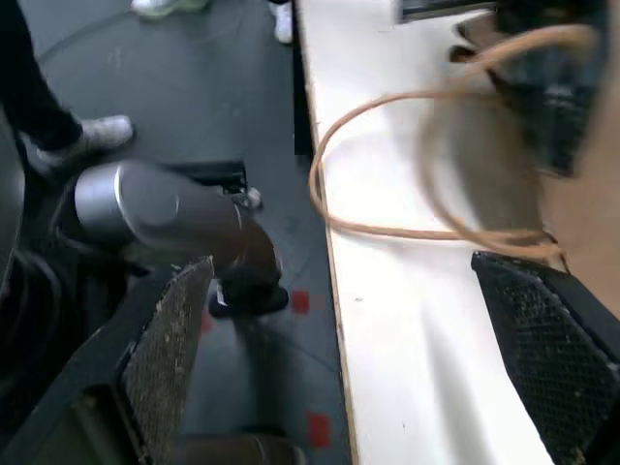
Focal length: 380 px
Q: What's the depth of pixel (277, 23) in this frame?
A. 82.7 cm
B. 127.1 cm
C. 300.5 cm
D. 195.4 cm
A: B. 127.1 cm
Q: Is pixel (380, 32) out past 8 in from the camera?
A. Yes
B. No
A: A. Yes
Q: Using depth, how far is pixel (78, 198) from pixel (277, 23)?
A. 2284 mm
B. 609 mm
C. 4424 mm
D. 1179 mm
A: D. 1179 mm
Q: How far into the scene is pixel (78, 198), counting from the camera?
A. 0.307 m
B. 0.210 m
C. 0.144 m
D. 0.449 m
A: A. 0.307 m
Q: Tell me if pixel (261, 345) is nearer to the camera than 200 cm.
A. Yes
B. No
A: A. Yes
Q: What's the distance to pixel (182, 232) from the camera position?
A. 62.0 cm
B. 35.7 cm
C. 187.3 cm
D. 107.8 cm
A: B. 35.7 cm
